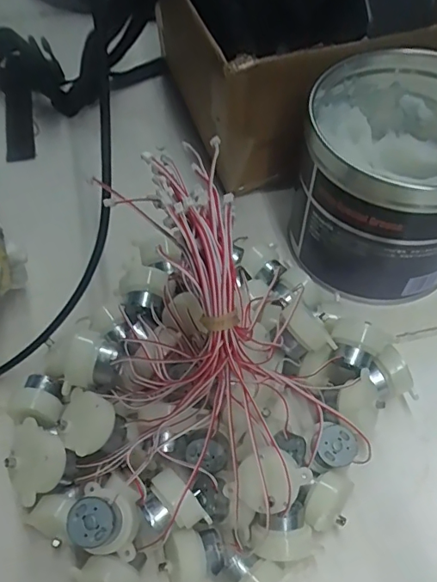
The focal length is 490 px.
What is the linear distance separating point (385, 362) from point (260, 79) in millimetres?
199

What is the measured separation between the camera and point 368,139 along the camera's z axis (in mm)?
400

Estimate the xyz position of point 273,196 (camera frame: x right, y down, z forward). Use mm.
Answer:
(45, -70, 425)

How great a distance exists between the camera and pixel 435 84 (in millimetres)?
373

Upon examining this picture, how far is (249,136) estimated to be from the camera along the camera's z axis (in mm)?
376

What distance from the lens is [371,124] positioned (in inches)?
15.89

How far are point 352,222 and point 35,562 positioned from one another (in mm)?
276

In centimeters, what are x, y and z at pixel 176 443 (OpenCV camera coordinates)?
(-2.3, 8.6, 25.7)

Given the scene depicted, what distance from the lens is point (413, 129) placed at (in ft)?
1.308

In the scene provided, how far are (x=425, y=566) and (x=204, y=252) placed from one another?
0.213 m

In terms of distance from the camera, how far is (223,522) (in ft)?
0.798

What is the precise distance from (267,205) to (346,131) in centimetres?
7.6

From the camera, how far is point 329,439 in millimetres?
264

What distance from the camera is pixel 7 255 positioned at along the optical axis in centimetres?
31.7

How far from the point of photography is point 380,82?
14.99 inches

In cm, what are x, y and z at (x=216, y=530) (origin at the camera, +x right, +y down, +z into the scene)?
(-0.1, 13.1, 24.3)
